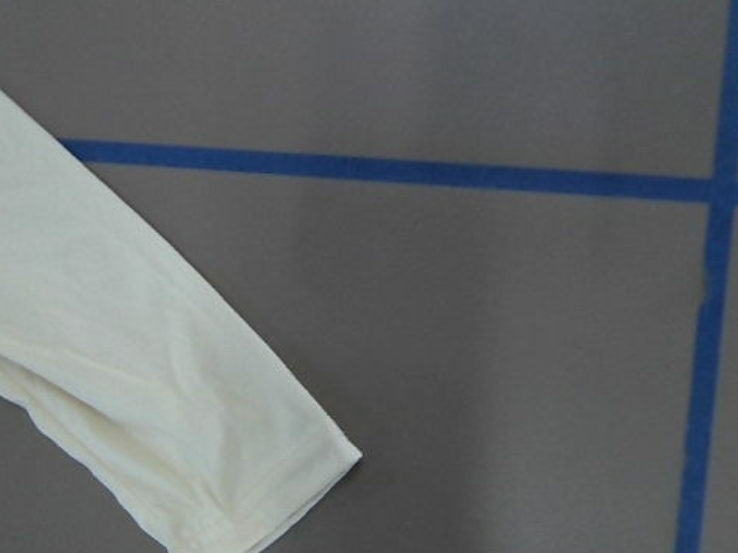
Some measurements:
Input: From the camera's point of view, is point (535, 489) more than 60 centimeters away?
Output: no
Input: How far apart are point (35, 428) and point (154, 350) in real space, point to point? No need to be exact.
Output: 7 centimeters
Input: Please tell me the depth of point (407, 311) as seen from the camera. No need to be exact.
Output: 31 centimeters
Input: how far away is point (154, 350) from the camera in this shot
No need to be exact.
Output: 32 centimeters
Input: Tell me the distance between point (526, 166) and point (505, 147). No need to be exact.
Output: 1 centimeter
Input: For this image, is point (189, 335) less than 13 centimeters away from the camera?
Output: no
